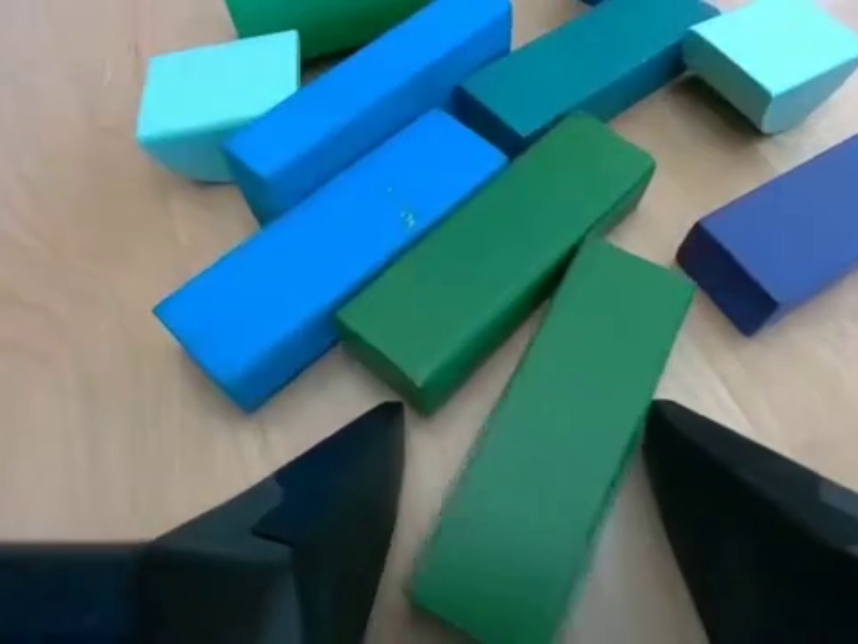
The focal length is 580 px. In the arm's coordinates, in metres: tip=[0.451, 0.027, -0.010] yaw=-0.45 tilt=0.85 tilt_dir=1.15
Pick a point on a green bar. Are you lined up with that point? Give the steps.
Green bar: pixel (560, 430)
Where the gripper would land if lowered vertically: (530, 425)
Offset right in the image: about 0.004 m
Offset up in the image: about -0.006 m
Image right, in the arm's axes = (cos(yaw), sin(yaw)) = (cos(-0.45), sin(-0.45)) = (0.900, -0.435)
Image up, in the arm's axes = (-sin(yaw), cos(yaw)) = (0.435, 0.900)
Move = offset right * image right + offset up * image up = 0.004 * (0.900, -0.435) + (-0.006) * (0.435, 0.900) = (0.001, -0.007) m
New position = tip + move = (0.451, 0.027) + (0.001, -0.007) = (0.452, 0.020) m
Distance to move = sqrt(0.001^2 + (-0.007)^2) = 0.007 m
Lined up (within 0.02 m)? 0.007 < 0.02, so yes
